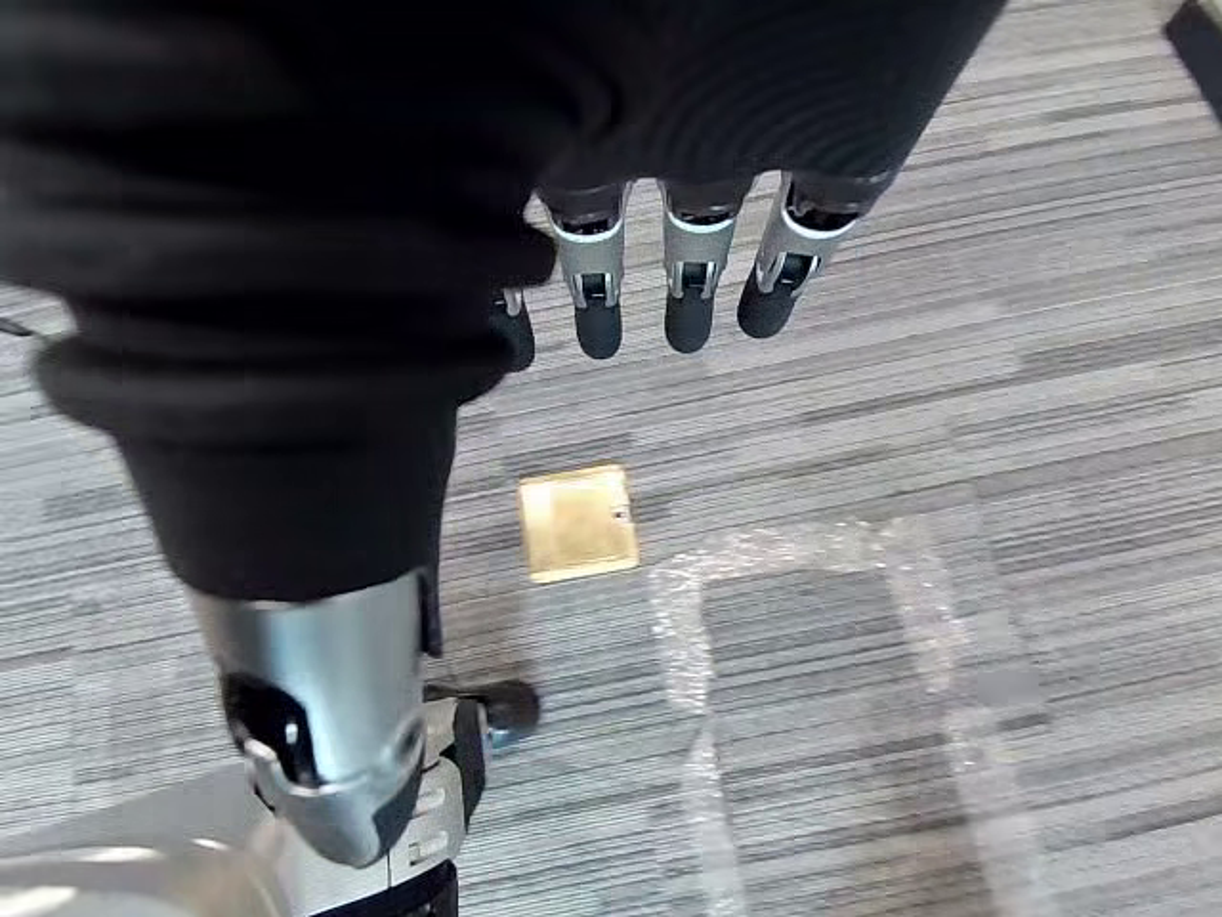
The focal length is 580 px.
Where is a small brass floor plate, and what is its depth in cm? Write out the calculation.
Pixel: (579, 530)
Endpoints: (524, 532), (628, 515)
Span in the image = √((628 − 524)² + (532 − 515)²) = 105 px
Real span ≈ 10.9 cm
Depth = focal length × real span / span in the image = 580 × 10.9 / 105 = 60.2 cm
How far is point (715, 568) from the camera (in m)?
0.58
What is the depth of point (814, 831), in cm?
51.8
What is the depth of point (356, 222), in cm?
4.5
